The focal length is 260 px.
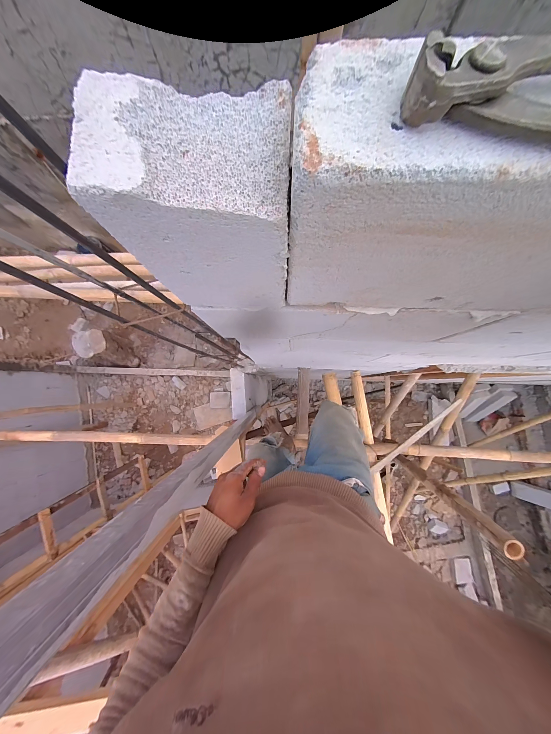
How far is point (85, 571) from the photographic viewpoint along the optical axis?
0.665 ft

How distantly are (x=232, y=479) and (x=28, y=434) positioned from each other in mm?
1563

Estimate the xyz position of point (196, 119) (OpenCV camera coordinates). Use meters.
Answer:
(-0.047, -0.150, 0.154)

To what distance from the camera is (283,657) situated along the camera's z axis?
198mm

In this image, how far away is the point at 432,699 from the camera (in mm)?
165

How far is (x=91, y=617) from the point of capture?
128.7 centimetres

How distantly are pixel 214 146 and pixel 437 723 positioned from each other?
1.212ft

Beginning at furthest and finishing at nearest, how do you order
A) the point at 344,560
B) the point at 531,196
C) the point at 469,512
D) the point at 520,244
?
the point at 469,512
the point at 344,560
the point at 520,244
the point at 531,196

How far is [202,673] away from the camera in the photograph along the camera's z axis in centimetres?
19.6

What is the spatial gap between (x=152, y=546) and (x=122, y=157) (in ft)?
6.869

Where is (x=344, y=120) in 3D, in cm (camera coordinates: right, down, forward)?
(3.3, -11.9, 12.3)

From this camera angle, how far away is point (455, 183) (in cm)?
12.6

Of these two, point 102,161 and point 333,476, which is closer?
point 102,161

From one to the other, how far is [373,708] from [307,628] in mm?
63

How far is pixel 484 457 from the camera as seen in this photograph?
1271mm

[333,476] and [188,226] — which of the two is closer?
[188,226]

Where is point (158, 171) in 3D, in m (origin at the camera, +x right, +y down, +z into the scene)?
(-0.066, -0.111, 0.145)

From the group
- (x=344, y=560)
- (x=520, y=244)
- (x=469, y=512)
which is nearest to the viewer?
(x=520, y=244)

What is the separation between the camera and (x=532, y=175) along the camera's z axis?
0.121 m

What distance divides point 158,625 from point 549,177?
0.553 metres

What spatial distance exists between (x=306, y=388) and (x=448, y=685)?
1.066m

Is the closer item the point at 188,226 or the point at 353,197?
the point at 353,197

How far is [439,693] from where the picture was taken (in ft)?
0.551
